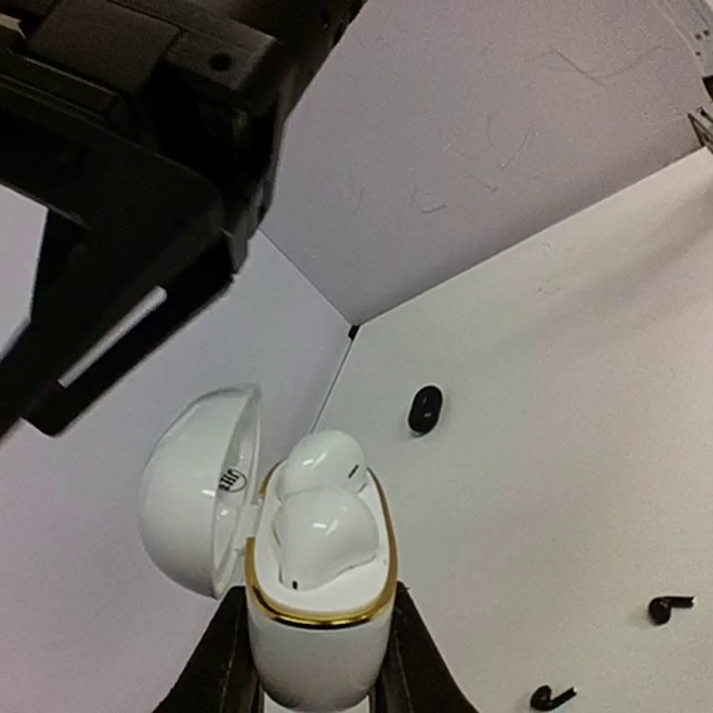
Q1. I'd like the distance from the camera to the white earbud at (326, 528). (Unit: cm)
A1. Looks like 6.4 centimeters.

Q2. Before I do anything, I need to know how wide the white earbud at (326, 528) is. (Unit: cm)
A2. It's about 1.4 centimeters across.

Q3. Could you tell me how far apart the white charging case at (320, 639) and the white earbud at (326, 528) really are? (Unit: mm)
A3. My estimate is 15 millimeters.

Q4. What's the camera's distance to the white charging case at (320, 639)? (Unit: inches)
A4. Roughly 2.3 inches.

